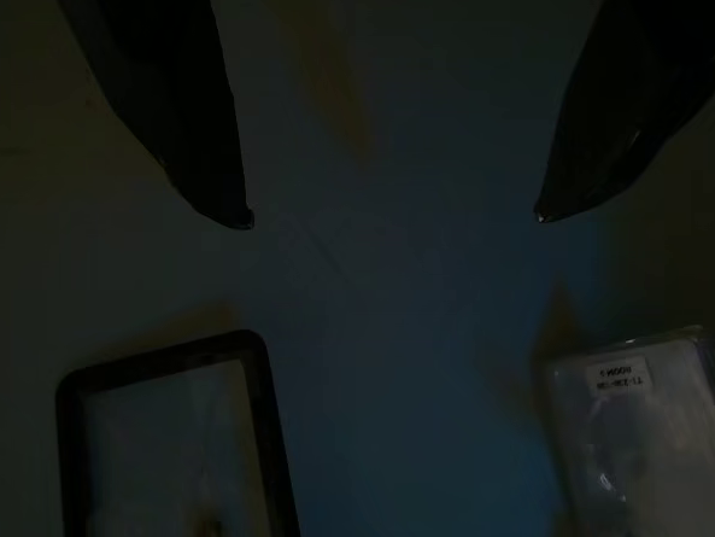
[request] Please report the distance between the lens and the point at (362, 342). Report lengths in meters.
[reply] It's about 0.175 m away.
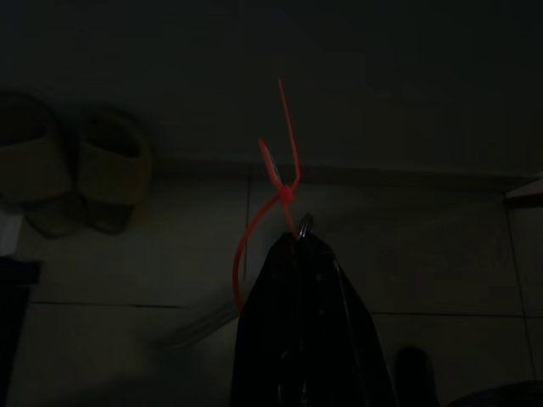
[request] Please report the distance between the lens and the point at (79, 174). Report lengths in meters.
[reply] It's about 0.519 m away.
